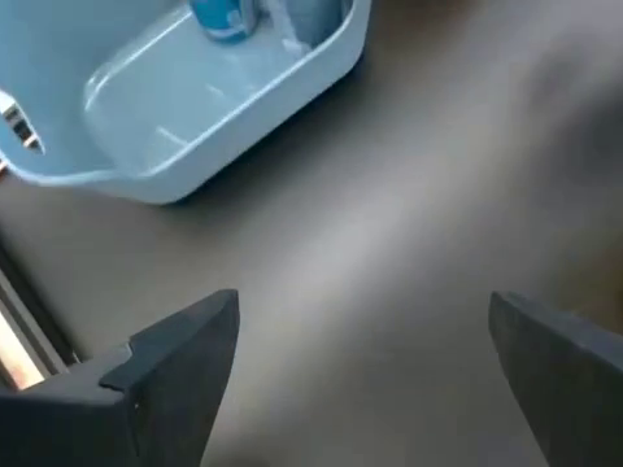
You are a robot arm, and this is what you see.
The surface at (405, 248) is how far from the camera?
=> About 32.0 centimeters.
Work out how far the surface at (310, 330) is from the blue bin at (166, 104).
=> They're about 23.0 centimeters apart.
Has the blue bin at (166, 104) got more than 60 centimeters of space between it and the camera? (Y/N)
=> N
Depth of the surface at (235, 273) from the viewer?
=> Roughly 33.8 centimeters from the viewpoint.
